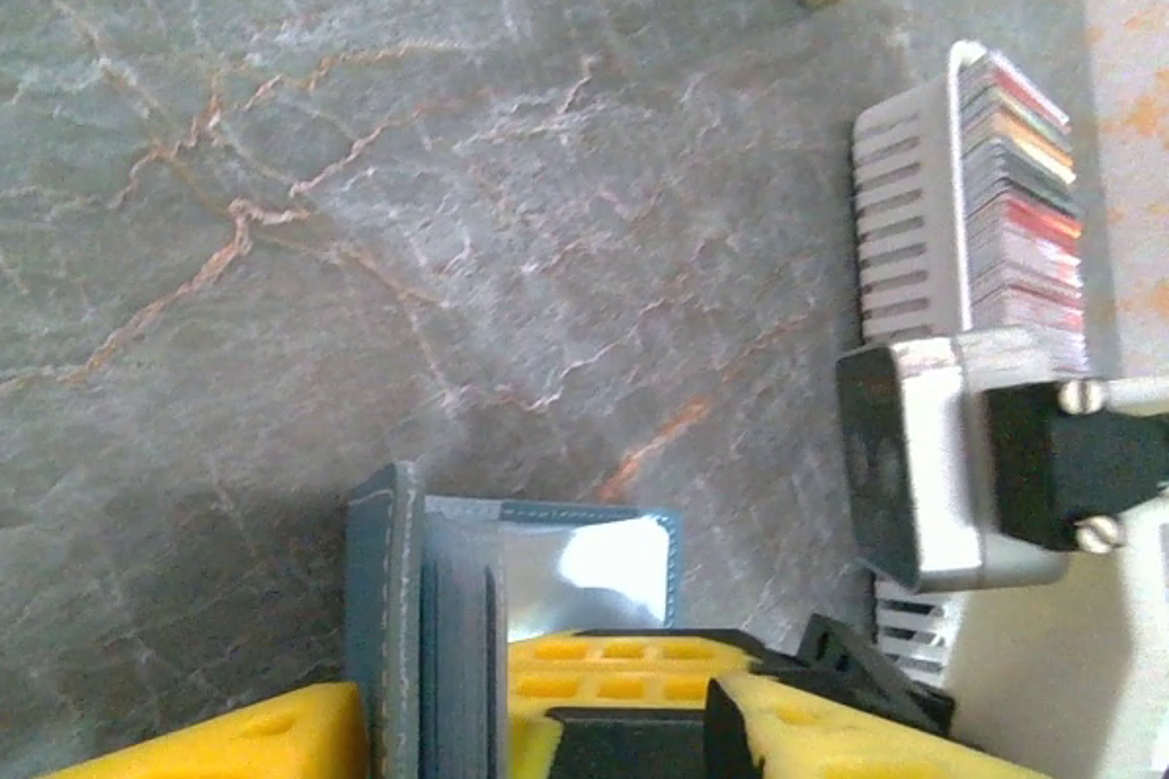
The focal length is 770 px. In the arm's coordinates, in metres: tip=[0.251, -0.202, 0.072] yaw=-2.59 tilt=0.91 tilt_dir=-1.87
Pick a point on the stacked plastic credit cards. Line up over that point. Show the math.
Stacked plastic credit cards: pixel (1017, 178)
Where the gripper would land: (309, 652)
Error right in the picture ≈ 0.227 m
Error up in the picture ≈ 0.135 m
Picture right, in the arm's axes = (cos(yaw), sin(yaw)) = (cos(-2.59), sin(-2.59)) = (-0.852, -0.524)
Picture up, in the arm's axes = (-sin(yaw), cos(yaw)) = (0.524, -0.852)
Move = error right · picture right + error up · picture up = 0.227 · (-0.852, -0.524) + 0.135 · (0.524, -0.852) = (-0.123, -0.234) m
Goal = tip + move = (0.251, -0.202) + (-0.123, -0.234) = (0.128, -0.436) m
Distance to move = √((-0.123)² + (-0.234)²) = 0.264 m
Lined up already (within 0.02 m)? 0.264 ≥ 0.02, so no
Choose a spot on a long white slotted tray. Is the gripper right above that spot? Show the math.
Long white slotted tray: pixel (902, 217)
Where the gripper would land: (309, 652)
Error right in the picture ≈ 0.210 m
Error up in the picture ≈ 0.126 m
Picture right, in the arm's axes = (cos(yaw), sin(yaw)) = (cos(-2.59), sin(-2.59)) = (-0.852, -0.524)
Picture up, in the arm's axes = (-sin(yaw), cos(yaw)) = (0.524, -0.852)
Move = error right · picture right + error up · picture up = 0.210 · (-0.852, -0.524) + 0.126 · (0.524, -0.852) = (-0.113, -0.217) m
Goal = tip + move = (0.251, -0.202) + (-0.113, -0.217) = (0.138, -0.419) m
Distance to move = √((-0.113)² + (-0.217)²) = 0.245 m
Lined up (within 0.02 m)? 0.245 ≥ 0.02, so no
